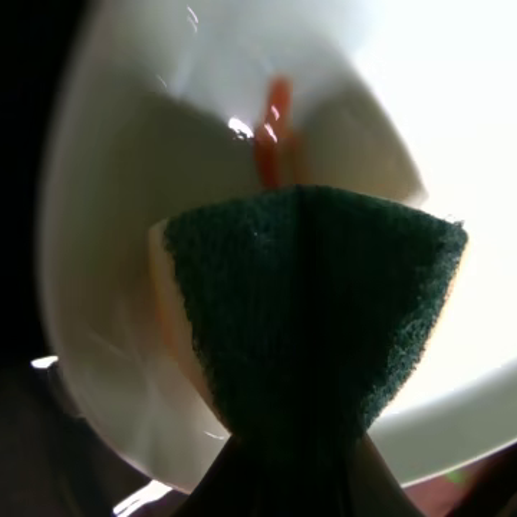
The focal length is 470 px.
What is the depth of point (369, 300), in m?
0.07
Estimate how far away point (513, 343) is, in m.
0.16
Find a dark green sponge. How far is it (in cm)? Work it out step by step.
Position in the image: (316, 266)
Opposite edges: (300, 187), (367, 425)
Apparent size = √((367 - 300)² + (425 - 187)²) = 247 px
Physical size ≈ 3.7 cm
Distance = focal length · physical size / apparent size = 470 · 3.7 / 247 = 7.0 cm
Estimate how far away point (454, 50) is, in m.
0.09
